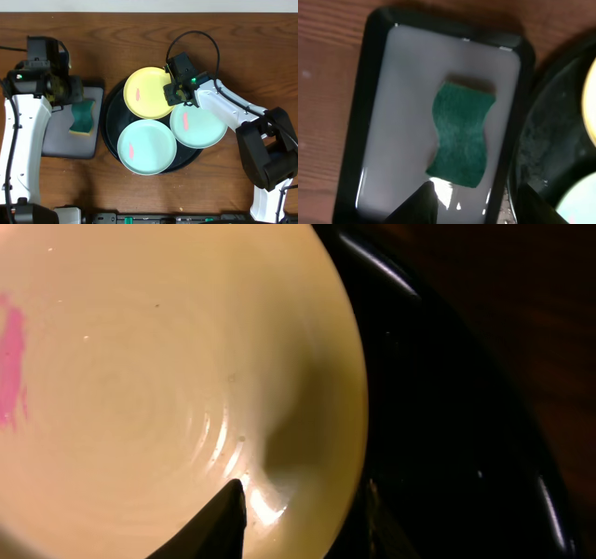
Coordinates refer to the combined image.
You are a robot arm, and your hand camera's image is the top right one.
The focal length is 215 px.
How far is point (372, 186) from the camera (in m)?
0.276
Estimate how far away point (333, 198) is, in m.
0.280
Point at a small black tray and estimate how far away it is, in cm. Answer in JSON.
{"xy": [365, 96], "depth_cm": 24.7}
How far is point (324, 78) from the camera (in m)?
0.267
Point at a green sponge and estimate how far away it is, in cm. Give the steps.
Position in the image: (462, 133)
Edge pixels: (452, 182), (466, 86)
Size in the image = √((466 - 452)² + (182 - 86)²) = 97 px
Actual size ≈ 11.1 cm
Distance = focal length × actual size / size in the image = 215 × 11.1 / 97 = 24.6 cm
